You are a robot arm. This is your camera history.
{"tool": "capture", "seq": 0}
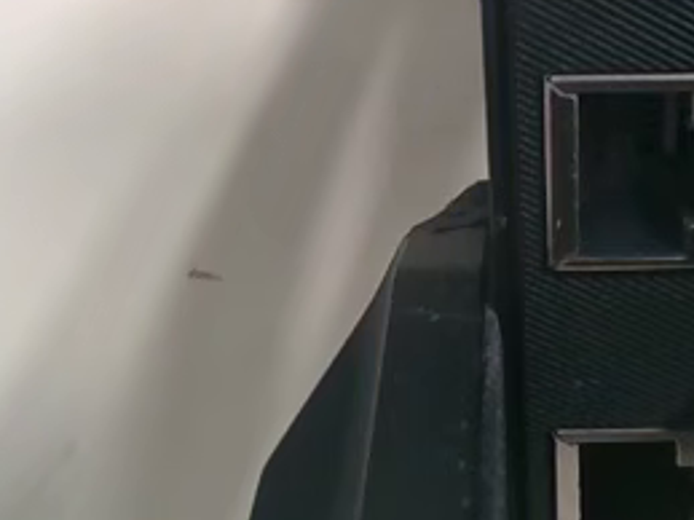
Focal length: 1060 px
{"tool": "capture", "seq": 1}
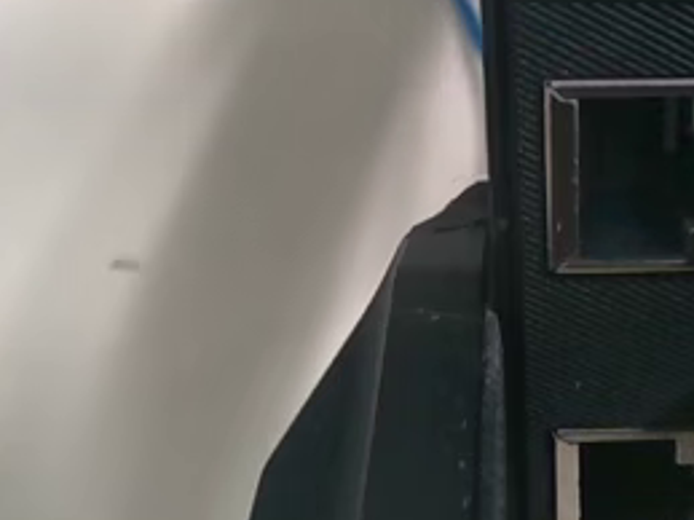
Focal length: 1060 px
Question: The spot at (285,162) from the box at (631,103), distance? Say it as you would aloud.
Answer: nineteen centimetres

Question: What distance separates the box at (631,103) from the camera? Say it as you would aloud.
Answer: seven centimetres

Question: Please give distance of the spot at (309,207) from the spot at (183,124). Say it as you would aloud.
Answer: three centimetres

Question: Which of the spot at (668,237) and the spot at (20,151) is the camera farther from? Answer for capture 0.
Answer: the spot at (20,151)

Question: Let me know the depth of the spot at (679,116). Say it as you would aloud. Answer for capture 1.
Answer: seven centimetres

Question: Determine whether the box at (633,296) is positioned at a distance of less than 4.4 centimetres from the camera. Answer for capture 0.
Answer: no

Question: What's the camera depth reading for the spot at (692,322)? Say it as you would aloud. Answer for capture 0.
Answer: seven centimetres

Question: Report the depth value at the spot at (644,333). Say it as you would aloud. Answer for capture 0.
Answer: eight centimetres

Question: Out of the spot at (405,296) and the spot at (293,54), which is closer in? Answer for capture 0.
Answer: the spot at (405,296)

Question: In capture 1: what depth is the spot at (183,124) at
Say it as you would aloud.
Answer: twenty-five centimetres

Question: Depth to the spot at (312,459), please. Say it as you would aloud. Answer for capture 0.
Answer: seven centimetres

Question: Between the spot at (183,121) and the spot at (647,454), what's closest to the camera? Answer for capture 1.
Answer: the spot at (647,454)

